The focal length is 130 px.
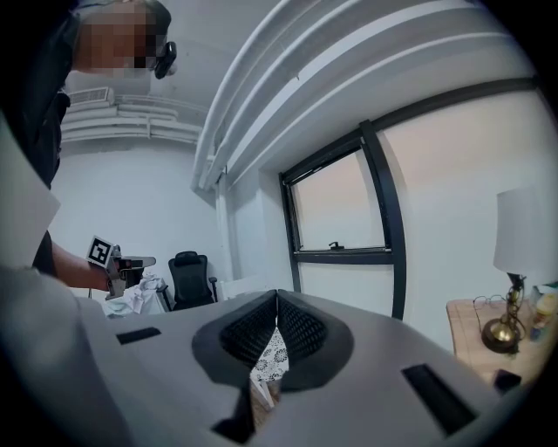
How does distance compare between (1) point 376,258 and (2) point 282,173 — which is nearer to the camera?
(1) point 376,258

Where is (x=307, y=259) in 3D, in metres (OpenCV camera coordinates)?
(0.257, 0.329, 1.169)

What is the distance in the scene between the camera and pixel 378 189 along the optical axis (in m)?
0.692

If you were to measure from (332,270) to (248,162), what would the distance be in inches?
53.91

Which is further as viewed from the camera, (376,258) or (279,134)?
(279,134)

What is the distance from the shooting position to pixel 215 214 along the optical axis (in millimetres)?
1825

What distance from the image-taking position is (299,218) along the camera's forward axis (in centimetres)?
128.3

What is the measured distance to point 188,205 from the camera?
161.0cm

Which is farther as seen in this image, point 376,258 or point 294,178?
point 294,178

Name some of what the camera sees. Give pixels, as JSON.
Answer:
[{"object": "cushion", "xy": [270, 356]}]

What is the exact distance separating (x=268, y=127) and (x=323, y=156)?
51.6cm

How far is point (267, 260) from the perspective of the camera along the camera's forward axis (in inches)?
45.51

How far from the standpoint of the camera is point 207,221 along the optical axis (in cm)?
174.2

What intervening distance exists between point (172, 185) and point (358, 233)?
221.0 centimetres

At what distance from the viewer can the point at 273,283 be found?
3.706 feet

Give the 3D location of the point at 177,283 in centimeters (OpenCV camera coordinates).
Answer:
(-124.2, 72.6, 129.1)

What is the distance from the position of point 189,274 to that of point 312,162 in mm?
1851

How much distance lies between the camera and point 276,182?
132.2cm
